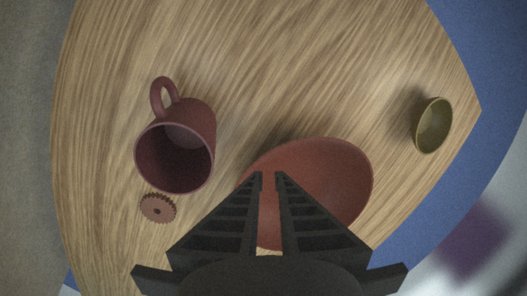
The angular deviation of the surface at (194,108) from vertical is 2 degrees.
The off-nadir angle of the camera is 29 degrees.
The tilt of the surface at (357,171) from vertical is 35 degrees.
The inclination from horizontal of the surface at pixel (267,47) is 0 degrees.
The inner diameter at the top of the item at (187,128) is 6.6 cm.
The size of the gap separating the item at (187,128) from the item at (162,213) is 8.5 cm.
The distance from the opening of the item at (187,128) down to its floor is 8.1 cm.
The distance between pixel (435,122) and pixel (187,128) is 37.2 cm.
